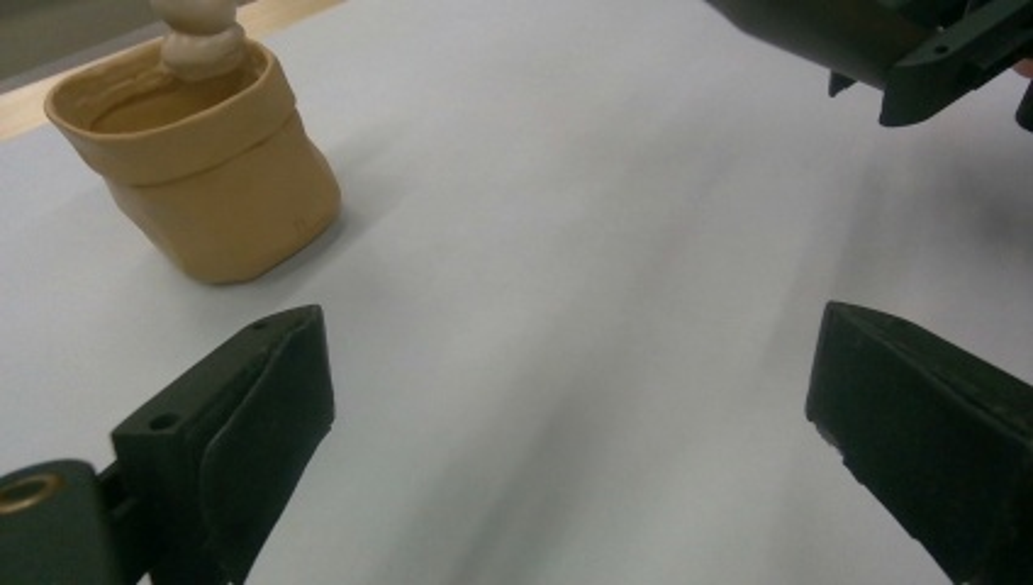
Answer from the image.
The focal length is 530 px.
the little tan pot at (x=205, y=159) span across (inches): 3.0
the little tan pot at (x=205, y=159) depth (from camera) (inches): 7.2
